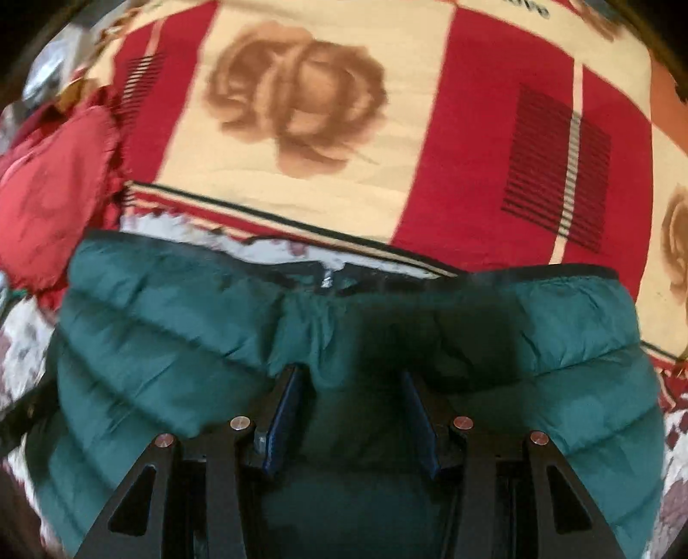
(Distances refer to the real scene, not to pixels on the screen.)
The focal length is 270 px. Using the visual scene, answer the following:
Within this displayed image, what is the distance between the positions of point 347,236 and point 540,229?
16.8 centimetres

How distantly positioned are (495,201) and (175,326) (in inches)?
9.83

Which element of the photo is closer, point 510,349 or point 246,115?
point 510,349

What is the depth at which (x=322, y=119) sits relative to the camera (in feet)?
0.619

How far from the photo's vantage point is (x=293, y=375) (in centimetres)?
11.1

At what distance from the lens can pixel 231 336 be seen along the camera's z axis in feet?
0.440

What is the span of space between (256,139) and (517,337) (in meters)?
0.262

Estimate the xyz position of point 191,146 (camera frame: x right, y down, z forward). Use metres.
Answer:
(-0.170, -0.173, 0.215)

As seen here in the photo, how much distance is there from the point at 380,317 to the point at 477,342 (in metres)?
0.052

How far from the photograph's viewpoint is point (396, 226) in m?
0.200

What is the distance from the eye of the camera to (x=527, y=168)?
16.4cm

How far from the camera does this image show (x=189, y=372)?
0.123 m

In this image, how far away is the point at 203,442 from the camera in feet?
0.215

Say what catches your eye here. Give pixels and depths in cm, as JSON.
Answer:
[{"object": "big blanket", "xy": [327, 181], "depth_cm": 20.3}]

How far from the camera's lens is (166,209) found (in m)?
0.245

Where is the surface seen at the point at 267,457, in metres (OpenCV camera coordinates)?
(-0.023, 0.044, 0.065)

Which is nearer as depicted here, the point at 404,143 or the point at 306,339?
the point at 306,339

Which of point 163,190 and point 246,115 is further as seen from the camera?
point 163,190
